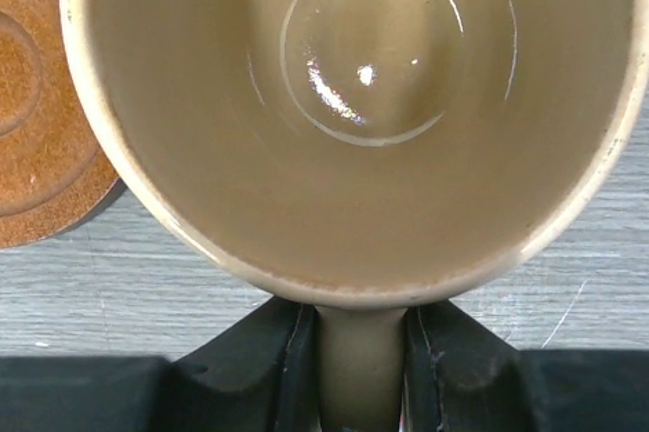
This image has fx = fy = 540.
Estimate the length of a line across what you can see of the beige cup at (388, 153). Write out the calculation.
Actual span ≈ 7.7 cm
Opposite edges: (108, 153), (619, 153)
Span in pixels = 619 - 108 = 511 px
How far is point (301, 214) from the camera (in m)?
0.108
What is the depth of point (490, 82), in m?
0.127
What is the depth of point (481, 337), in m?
0.088
